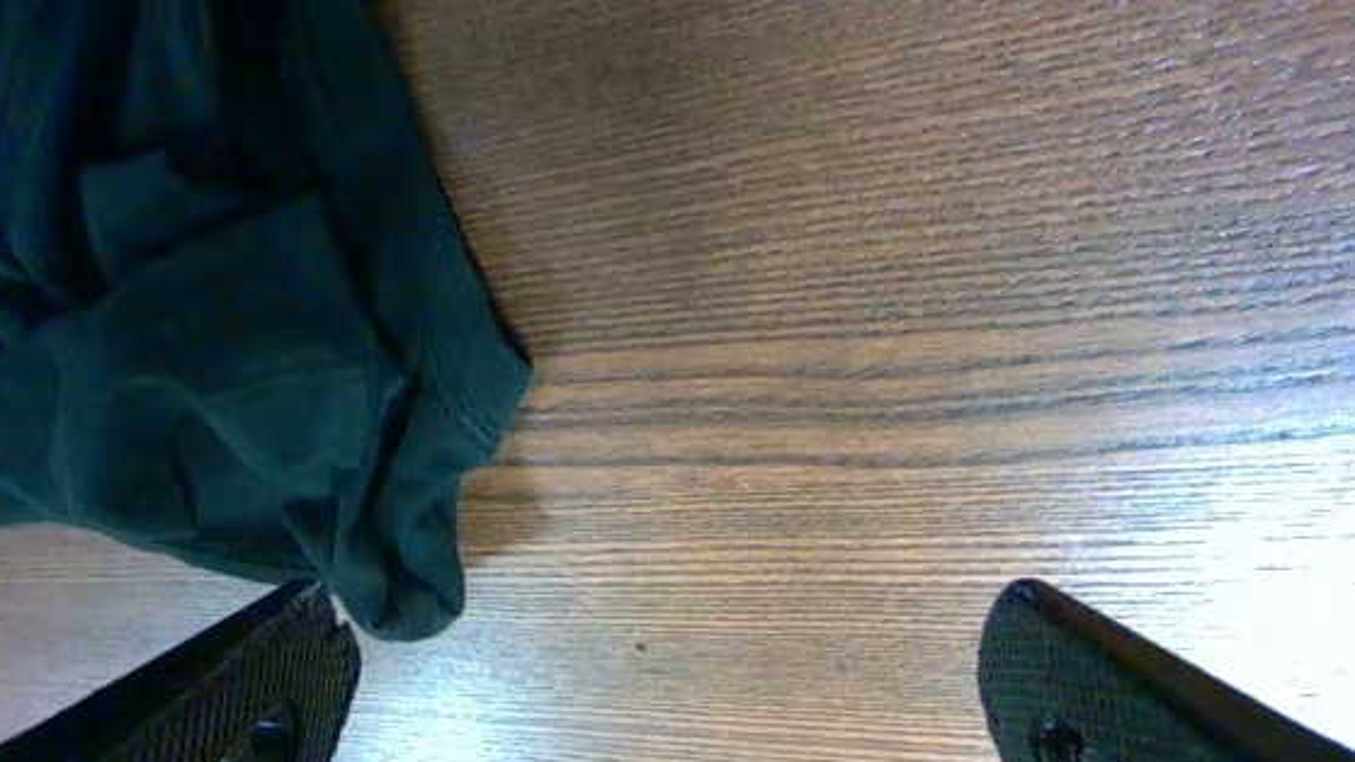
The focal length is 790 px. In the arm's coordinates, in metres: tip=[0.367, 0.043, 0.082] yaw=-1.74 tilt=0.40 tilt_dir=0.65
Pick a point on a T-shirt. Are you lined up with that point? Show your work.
T-shirt: pixel (214, 372)
Going straight down, the gripper lands at: (786, 523)
Gap right in the image ≈ -0.119 m
Gap up in the image ≈ 0.036 m
Image right, in the arm's axes = (cos(yaw), sin(yaw)) = (cos(-1.74), sin(-1.74)) = (-0.168, -0.986)
Image up, in the arm's axes = (-sin(yaw), cos(yaw)) = (0.986, -0.168)
Move = gap right × image right + gap up × image up = -0.119 × (-0.168, -0.986) + 0.036 × (0.986, -0.168) = (0.055, 0.111) m
Goal = tip + move = (0.367, 0.043) + (0.055, 0.111) = (0.422, 0.154) m
Length of the move = √(0.055² + 0.111²) = 0.124 m
Lined up (within 0.02 m)? 0.124 ≥ 0.02, so no
